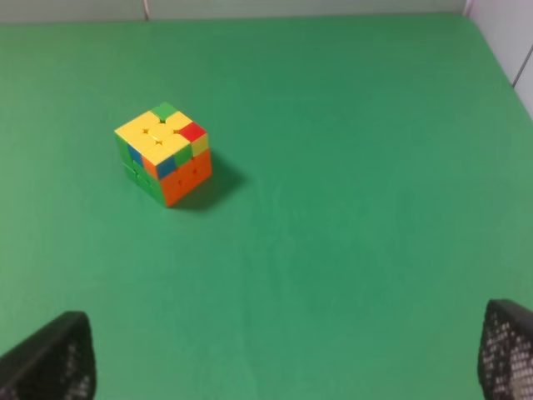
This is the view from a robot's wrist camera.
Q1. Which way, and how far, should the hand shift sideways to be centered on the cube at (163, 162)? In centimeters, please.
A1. 8.4 to the left

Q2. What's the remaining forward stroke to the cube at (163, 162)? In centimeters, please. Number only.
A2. 28.7

